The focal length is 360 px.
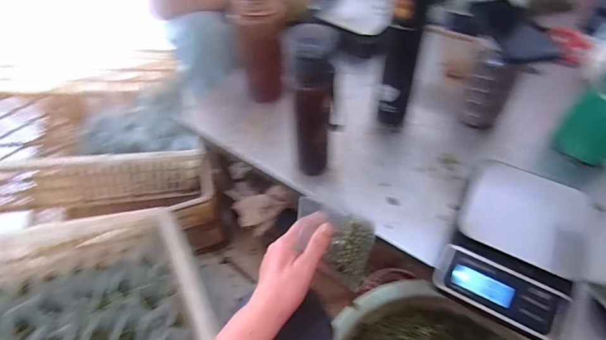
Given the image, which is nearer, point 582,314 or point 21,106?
point 582,314

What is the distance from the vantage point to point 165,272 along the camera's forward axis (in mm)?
676

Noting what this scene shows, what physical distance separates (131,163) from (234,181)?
0.780 feet

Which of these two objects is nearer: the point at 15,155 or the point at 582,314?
the point at 582,314

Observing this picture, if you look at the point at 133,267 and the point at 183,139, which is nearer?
the point at 133,267

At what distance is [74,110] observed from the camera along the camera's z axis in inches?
39.85

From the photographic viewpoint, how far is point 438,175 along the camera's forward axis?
1.928ft

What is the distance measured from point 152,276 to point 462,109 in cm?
64.1

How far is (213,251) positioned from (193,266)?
1.057ft

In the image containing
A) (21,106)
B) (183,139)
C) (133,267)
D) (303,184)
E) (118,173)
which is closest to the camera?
(303,184)

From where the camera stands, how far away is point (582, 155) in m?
0.586

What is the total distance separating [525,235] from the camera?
0.486 metres

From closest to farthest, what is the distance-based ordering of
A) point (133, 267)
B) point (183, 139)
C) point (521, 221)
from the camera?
point (521, 221), point (133, 267), point (183, 139)

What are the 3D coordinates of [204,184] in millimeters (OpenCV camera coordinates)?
(-232, 33, 843)

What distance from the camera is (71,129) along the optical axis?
100.2 centimetres

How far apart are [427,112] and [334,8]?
1.128 feet

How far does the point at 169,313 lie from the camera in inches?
24.78

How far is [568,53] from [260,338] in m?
0.765

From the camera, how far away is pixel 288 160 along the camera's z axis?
2.057ft

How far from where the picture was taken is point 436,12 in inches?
32.27

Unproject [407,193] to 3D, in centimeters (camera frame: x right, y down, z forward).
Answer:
(16.5, 3.7, 56.7)

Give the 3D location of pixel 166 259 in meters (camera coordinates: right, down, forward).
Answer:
(-0.260, 0.170, 0.684)

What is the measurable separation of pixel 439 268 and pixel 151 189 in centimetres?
71.3
